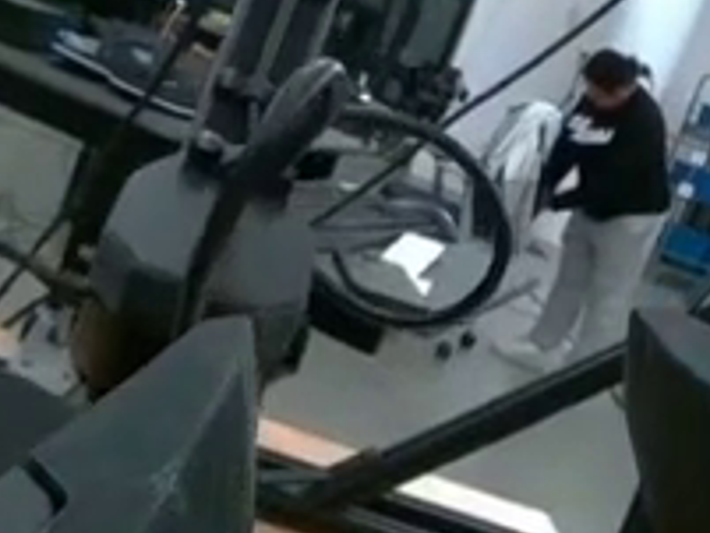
**Question:** What distance is there between the surface at <37, 425> and the surface at <672, 442>, in cm? Reply in plain English.
**Answer:** 21.2 centimetres or so.

**Question:** Estimate the camera's range to the surface at <672, 442>. (Unit: cm) Reply in plain English.
**Answer:** Looks like 9.7 centimetres.

**Question:** Is the surface at <15, 79> farther from the camera than the surface at <37, 425>, or is it the other way around? Reply in plain English.
**Answer:** The surface at <15, 79> is deeper.

**Question:** the depth at the surface at <241, 241>, in cm? Reply in plain English.
**Answer:** 33.8 centimetres, roughly.

**Question:** Where along the depth axis is the surface at <220, 82>, counting from the camera, in cm? Reply in plain English.
**Answer:** That's 45.3 centimetres.

